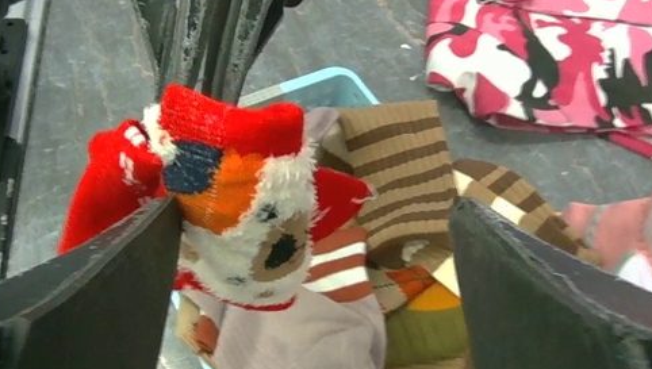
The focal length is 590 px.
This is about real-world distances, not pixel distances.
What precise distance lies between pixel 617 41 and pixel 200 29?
0.60 metres

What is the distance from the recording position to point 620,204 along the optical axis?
380 millimetres

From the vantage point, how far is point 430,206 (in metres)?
0.40

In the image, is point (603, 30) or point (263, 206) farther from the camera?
point (603, 30)

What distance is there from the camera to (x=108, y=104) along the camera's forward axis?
0.55 meters

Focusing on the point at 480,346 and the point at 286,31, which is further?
the point at 286,31

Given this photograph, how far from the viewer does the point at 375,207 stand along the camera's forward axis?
0.42m

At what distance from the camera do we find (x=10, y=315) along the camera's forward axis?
7.6cm

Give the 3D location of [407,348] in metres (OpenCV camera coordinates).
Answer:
(0.053, 0.106, 0.390)

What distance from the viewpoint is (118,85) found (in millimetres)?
566

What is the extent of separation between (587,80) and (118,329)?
596 mm

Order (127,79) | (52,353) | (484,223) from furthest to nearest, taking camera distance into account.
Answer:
(127,79), (484,223), (52,353)

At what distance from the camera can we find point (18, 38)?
0.57 m

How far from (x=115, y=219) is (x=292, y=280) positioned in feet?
0.16

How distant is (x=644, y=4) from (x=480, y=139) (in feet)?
0.90

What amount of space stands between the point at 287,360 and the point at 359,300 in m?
0.06

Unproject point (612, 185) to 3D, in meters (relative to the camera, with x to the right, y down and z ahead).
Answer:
(0.277, 0.001, 0.568)

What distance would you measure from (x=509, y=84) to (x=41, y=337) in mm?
567

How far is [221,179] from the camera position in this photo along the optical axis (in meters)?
0.13

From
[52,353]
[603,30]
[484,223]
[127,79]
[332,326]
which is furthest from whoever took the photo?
[603,30]

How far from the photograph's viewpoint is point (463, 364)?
393 millimetres

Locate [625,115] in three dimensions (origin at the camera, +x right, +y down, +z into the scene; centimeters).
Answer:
(30.3, -7.0, 58.7)
